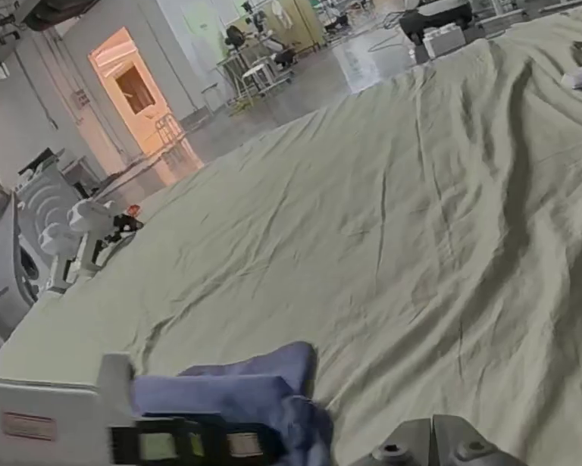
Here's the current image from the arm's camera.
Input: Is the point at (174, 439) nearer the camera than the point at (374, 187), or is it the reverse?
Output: the point at (174, 439)
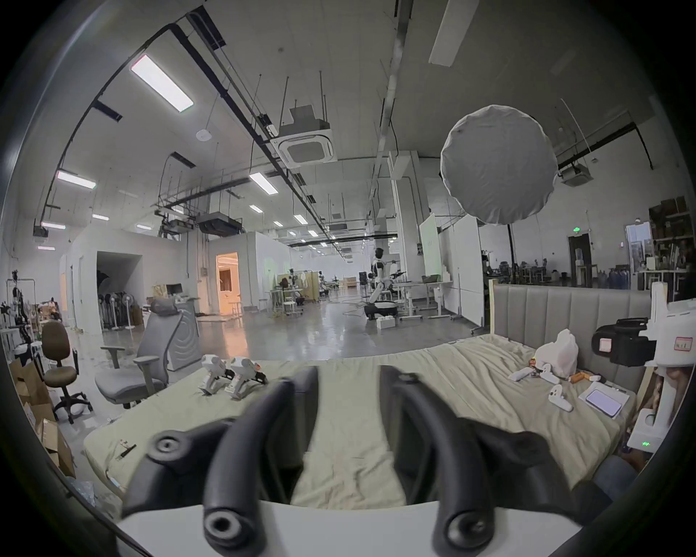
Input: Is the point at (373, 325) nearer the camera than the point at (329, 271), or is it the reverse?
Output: the point at (373, 325)
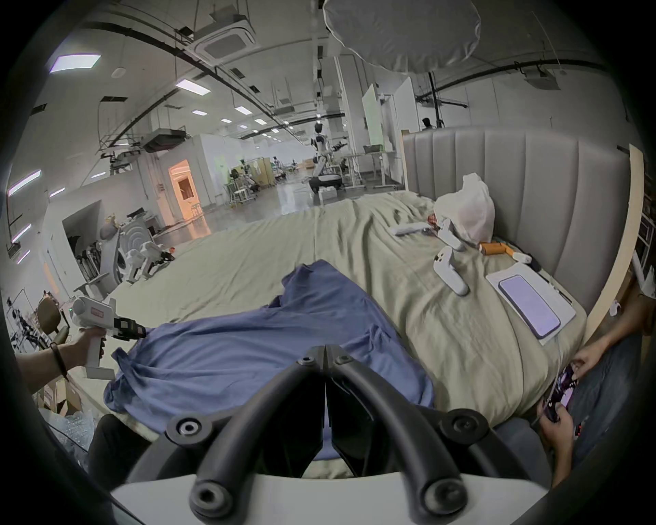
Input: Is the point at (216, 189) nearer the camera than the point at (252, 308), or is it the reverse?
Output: the point at (252, 308)
